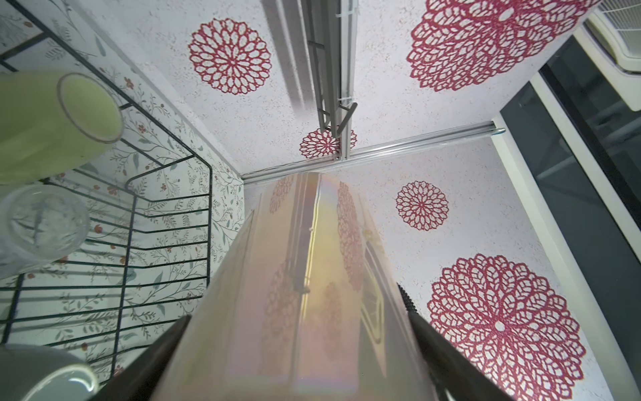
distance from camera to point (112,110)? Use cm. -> 21 centimeters
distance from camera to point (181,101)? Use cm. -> 53 centimeters
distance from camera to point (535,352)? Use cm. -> 62 centimeters
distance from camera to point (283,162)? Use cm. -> 87 centimeters
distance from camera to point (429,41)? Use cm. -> 48 centimeters
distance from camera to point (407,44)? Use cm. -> 48 centimeters
